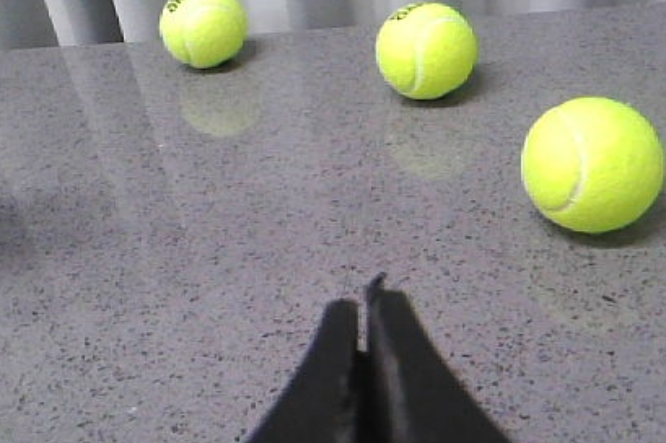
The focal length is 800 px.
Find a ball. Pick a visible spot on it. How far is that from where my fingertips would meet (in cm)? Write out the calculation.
Where the fingertips would meet: at (373, 356), depth ≈ 11.7 cm
Ball: at (591, 155), depth ≈ 36.7 cm
Ahead = object depth - fingertip depth = 36.7 - 11.7 = 25.0 cm
Right of the fingertips ≈ 10.6 cm
Down from the fingertips ≈ -2.3 cm
Total distance = sqrt(ahead^2 + right^2 + down^2) = sqrt(25.0^2 + 10.6^2 + (-2.3)^2) = 27.3 cm
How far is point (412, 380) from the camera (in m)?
0.088
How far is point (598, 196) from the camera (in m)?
0.368
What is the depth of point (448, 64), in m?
0.518
